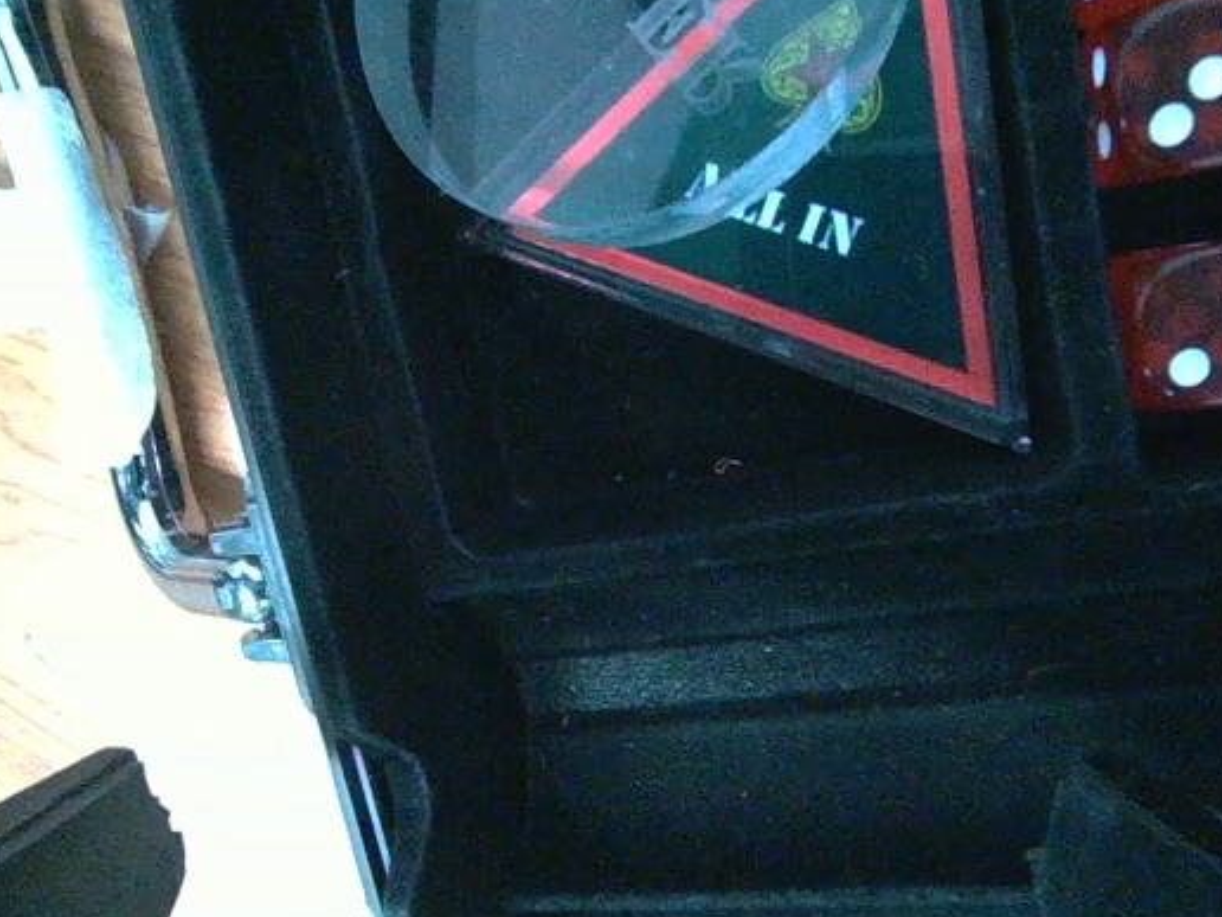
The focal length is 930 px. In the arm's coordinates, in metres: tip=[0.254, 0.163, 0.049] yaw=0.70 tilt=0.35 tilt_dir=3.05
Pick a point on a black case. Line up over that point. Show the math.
Black case: pixel (704, 749)
Going straight down, the gripper lands at: (665, 671)
Error right in the image ≈ 0.006 m
Error up in the image ≈ -0.009 m
Image right, in the arm's axes = (cos(yaw), sin(yaw)) = (cos(0.70), sin(0.70)) = (0.765, 0.644)
Image up, in the arm's axes = (-sin(yaw), cos(yaw)) = (-0.644, 0.765)
Move = error right × image right + error up × image up = 0.006 × (0.765, 0.644) + (-0.009) × (-0.644, 0.765) = (0.010, -0.003) m
Target = tip + move = (0.254, 0.163) + (0.010, -0.003) = (0.264, 0.160) m
Length of the move = √(0.010² + (-0.003)²) = 0.010 m
Lined up to begin with (within 0.02 m)? 0.010 < 0.02, so yes
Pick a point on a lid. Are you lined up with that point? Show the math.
Lid: pixel (569, 55)
Going straight down, the gripper lands at: (665, 671)
Error right in the image ≈ -0.008 m
Error up in the image ≈ 0.076 m
Image right, in the arm's axes = (cos(yaw), sin(yaw)) = (cos(0.70), sin(0.70)) = (0.765, 0.644)
Image up, in the arm's axes = (-sin(yaw), cos(yaw)) = (-0.644, 0.765)
Move = error right × image right + error up × image up = -0.008 × (0.765, 0.644) + 0.076 × (-0.644, 0.765) = (-0.055, 0.053) m
Target = tip + move = (0.254, 0.163) + (-0.055, 0.053) = (0.199, 0.216) m
Length of the move = √((-0.055)² + 0.053²) = 0.076 m
Lined up (within 0.02 m)? 0.076 ≥ 0.02, so no
